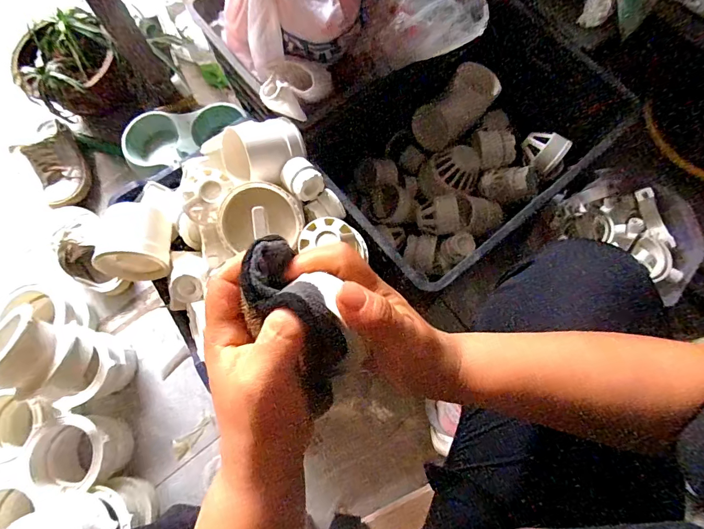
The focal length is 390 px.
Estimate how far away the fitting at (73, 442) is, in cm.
72.2
